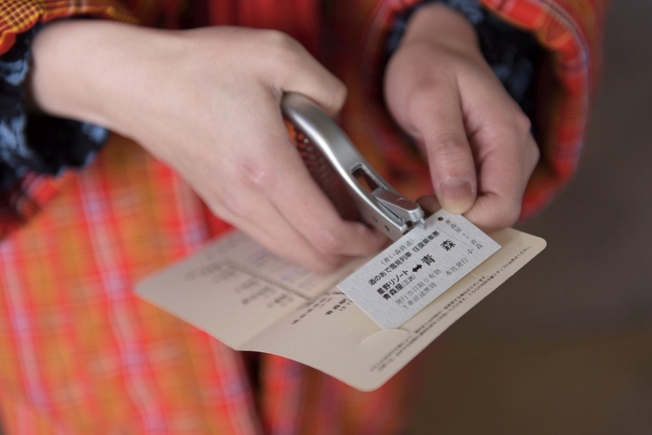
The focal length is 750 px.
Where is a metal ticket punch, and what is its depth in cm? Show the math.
Position in the image: (353, 170)
Endpoints: (286, 94), (409, 230)
Apparent size = √((409 - 286)² + (230 - 94)²) = 183 px
Physical size ≈ 8.2 cm
Depth = focal length × physical size / apparent size = 750 × 8.2 / 183 = 33.6 cm
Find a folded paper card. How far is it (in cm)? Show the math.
Position in the image: (318, 305)
Endpoints: (136, 292), (541, 250)
Apparent size = √((541 - 136)² + (292 - 250)²) = 407 px
Physical size ≈ 17.9 cm
Depth = focal length × physical size / apparent size = 750 × 17.9 / 407 = 33.0 cm
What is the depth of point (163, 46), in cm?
35.2
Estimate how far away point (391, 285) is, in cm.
30.5
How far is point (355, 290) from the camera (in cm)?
30.3
